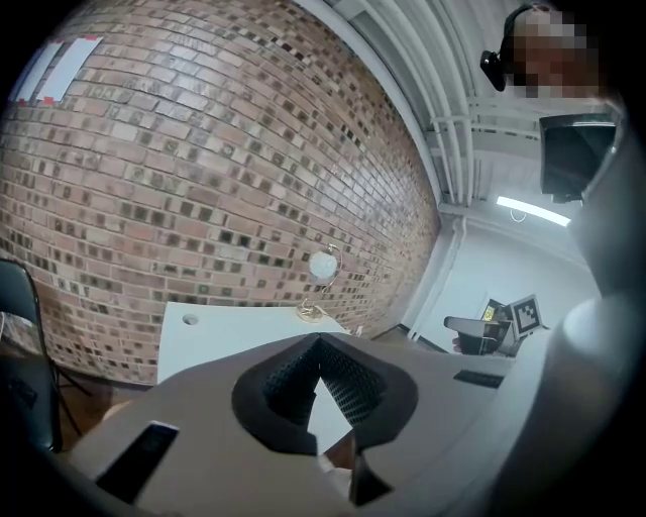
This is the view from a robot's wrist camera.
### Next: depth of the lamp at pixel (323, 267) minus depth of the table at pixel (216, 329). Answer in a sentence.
The lamp at pixel (323, 267) is farther from the camera than the table at pixel (216, 329) by 0.26 m.

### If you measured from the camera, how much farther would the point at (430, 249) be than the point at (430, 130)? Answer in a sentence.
The depth of the point at (430, 249) exceeds that of the point at (430, 130) by 1.31 m.

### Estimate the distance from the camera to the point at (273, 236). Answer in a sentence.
Seen from the camera, the point at (273, 236) lies at a depth of 0.67 m.

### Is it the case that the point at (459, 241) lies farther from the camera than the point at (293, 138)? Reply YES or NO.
YES

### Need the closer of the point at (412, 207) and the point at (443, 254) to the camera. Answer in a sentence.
Of the point at (412, 207) and the point at (443, 254), the lower depth value goes to the point at (412, 207).

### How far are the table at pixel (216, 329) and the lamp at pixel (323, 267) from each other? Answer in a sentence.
Going straight from the table at pixel (216, 329) to the lamp at pixel (323, 267) covers 0.50 m.

